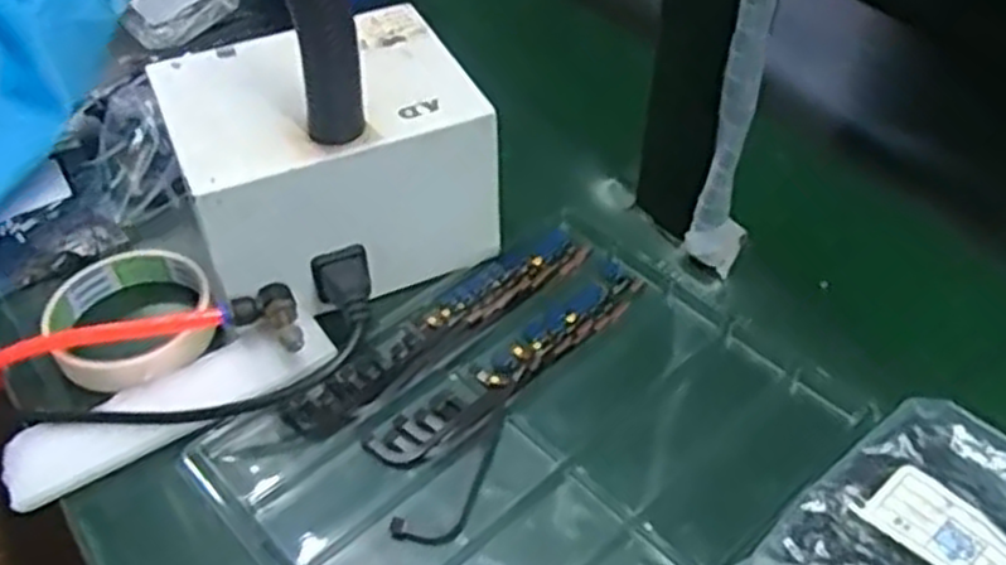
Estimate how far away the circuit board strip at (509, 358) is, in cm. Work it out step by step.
Endpoints: (380, 462), (636, 277)
Actual size: about 16.5 cm
Size in the image = sqrt((636 - 380)^2 + (462 - 277)^2) = 316 px
Focal length: about 920 px
Distance = focal length * actual size / size in the image = 920 * 16.5 / 316 = 48.0 cm
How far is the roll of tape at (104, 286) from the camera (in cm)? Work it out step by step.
Endpoints: (40, 327), (215, 327)
Actual size: about 9.5 cm
Size in the image = 215 - 40 = 175 px
Distance = focal length * actual size / size in the image = 920 * 9.5 / 175 = 49.9 cm
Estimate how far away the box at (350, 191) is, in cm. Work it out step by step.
Endpoints: (191, 195), (495, 110)
Actual size: about 17.9 cm
Size in the image = sqrt((495 - 191)^2 + (195 - 110)^2) = 316 px
Distance = focal length * actual size / size in the image = 920 * 17.9 / 316 = 52.1 cm
